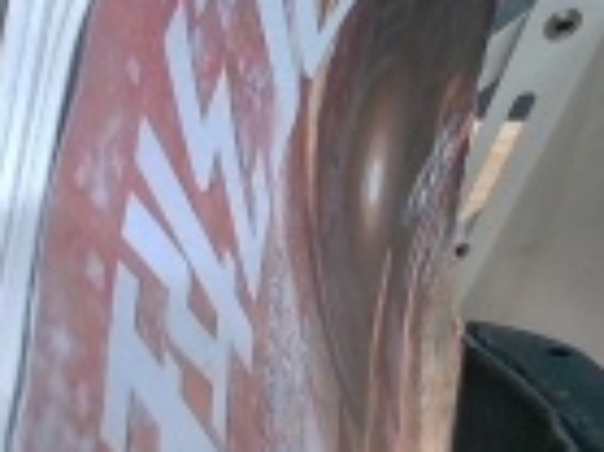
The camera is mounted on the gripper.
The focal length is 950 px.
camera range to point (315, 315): 0.15 m
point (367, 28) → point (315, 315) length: 0.05 m
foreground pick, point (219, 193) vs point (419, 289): Point (219, 193)
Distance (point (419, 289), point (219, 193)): 0.16 m
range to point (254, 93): 0.13 m
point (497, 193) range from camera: 0.32 m
